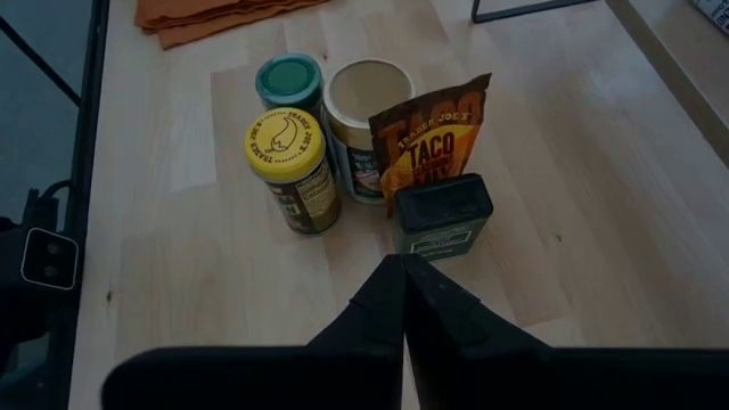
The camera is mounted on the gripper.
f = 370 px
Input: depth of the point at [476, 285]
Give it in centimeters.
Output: The camera is 29.1 centimeters from the point at [476, 285].
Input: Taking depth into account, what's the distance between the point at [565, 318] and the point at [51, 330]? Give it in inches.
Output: The distance is about 15.8 inches.
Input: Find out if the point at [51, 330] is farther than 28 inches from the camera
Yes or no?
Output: no
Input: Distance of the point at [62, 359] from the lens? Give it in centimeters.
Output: Roughly 28.1 centimeters.
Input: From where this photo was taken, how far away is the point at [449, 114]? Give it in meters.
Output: About 0.234 meters.
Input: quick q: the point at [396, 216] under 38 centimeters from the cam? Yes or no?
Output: yes
